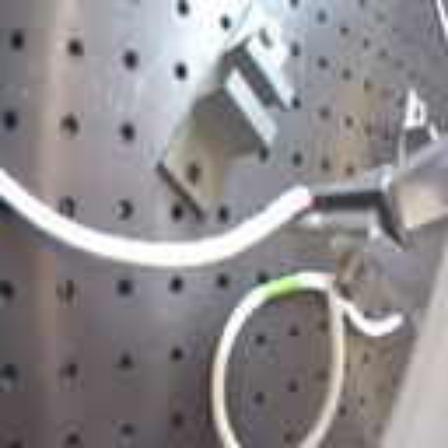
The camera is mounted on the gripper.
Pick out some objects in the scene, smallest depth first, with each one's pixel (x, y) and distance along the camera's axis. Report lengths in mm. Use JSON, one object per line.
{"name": "metal bracket", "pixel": [229, 120], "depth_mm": 156}
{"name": "white cable", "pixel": [358, 320], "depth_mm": 224}
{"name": "metal bracket", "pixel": [418, 127], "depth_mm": 258}

